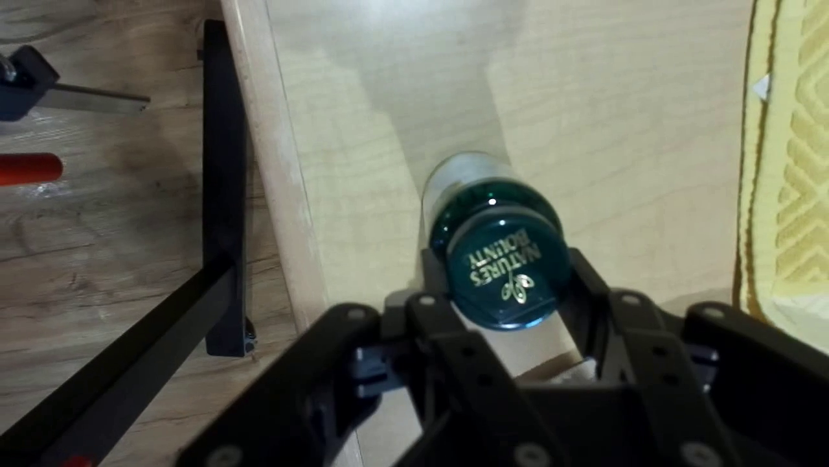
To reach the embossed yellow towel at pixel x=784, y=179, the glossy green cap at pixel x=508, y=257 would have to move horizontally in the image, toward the right.
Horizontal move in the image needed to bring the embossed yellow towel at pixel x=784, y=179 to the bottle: left.
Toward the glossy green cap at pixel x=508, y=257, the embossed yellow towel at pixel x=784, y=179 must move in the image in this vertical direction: down.
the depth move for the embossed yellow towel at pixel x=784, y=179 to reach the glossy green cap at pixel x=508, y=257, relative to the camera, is closer
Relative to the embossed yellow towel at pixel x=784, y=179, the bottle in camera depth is closer.
